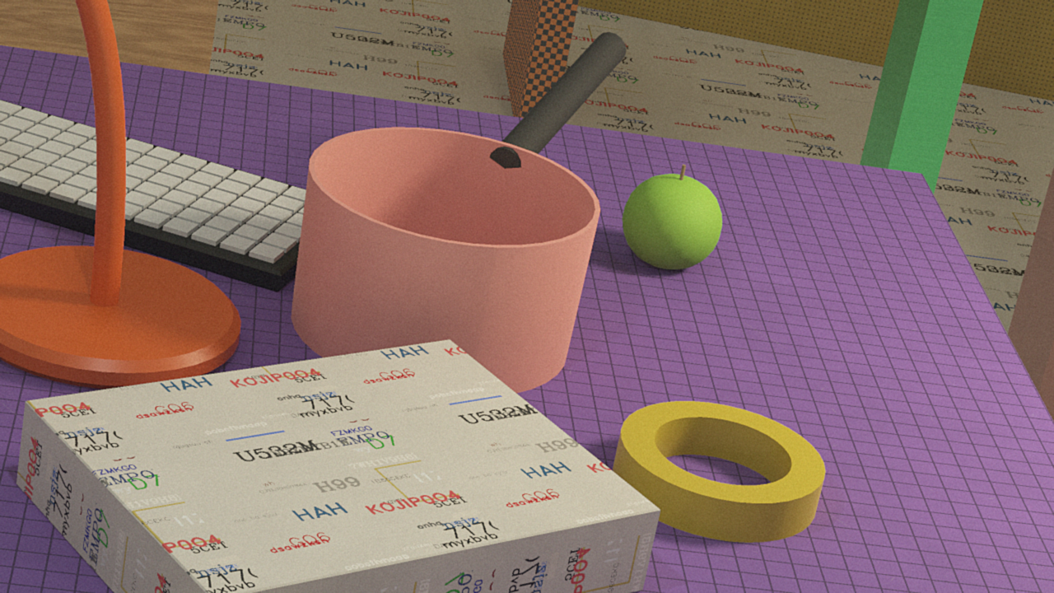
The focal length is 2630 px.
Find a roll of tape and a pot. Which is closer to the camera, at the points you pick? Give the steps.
Roll of tape: pixel (715, 499), depth ≈ 137.8 cm
Pot: pixel (460, 200), depth ≈ 160.8 cm
Depths: 137.8 < 160.8
Closer: roll of tape
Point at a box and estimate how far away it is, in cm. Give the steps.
Pixel: (333, 483)
Edge pixels: (18, 466), (606, 466)
Apparent span = 606 - 18 = 588 px
Actual span ≈ 29.4 cm
Depth = focal length × actual span / apparent span = 2630 × 29.4 / 588 = 131.5 cm
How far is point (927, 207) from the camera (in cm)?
188.8
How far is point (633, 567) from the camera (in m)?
1.313
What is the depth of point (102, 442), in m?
1.268
